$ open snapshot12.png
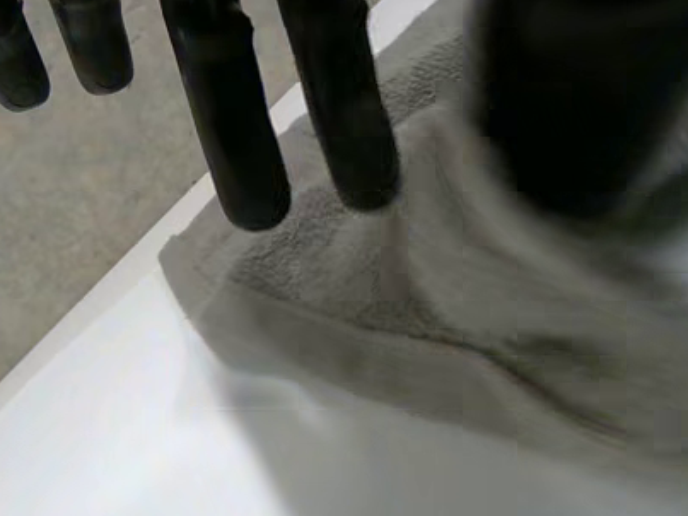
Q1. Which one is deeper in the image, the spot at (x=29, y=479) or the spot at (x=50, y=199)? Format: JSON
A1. {"value": "spot at (x=50, y=199)"}

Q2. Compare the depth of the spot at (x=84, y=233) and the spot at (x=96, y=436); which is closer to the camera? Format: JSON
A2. {"value": "spot at (x=96, y=436)"}

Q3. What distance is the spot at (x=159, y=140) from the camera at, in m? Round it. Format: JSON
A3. {"value_m": 0.59}

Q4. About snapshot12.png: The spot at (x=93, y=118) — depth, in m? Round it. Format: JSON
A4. {"value_m": 0.57}

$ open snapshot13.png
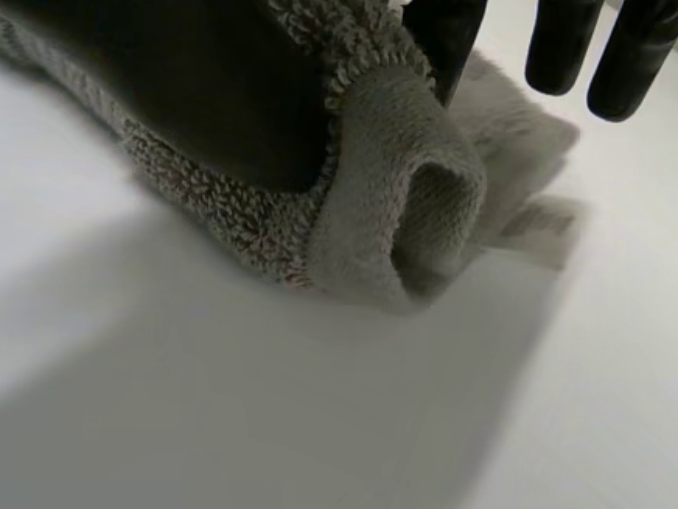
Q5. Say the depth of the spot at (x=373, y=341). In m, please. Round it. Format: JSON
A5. {"value_m": 0.27}

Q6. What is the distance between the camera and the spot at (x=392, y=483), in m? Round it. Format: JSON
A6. {"value_m": 0.24}

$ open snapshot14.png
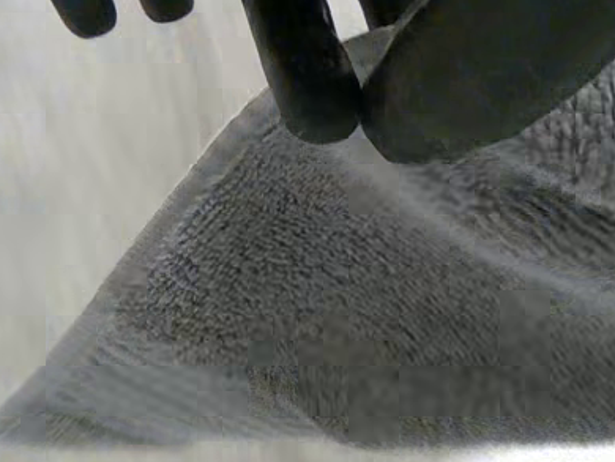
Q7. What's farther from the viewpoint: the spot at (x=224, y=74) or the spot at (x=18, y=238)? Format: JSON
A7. {"value": "spot at (x=224, y=74)"}

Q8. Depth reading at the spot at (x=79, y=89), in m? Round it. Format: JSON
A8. {"value_m": 0.64}

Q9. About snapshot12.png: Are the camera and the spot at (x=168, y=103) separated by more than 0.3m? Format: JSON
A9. {"value": true}

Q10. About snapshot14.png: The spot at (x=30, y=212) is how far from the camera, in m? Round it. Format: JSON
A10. {"value_m": 0.61}

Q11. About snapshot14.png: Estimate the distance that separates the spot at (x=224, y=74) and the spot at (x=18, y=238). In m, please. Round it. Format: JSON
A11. {"value_m": 0.27}

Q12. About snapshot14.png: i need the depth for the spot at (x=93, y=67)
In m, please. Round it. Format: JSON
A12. {"value_m": 0.64}

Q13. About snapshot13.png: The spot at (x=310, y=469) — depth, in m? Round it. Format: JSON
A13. {"value_m": 0.23}

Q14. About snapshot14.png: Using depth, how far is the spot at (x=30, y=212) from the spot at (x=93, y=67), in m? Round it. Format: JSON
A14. {"value_m": 0.16}

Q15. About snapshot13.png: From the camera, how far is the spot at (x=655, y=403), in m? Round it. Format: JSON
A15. {"value_m": 0.30}

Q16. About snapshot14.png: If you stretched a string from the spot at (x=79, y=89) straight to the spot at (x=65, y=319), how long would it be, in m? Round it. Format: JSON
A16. {"value_m": 0.23}

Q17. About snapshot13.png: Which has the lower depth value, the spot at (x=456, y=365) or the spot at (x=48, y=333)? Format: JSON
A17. {"value": "spot at (x=48, y=333)"}

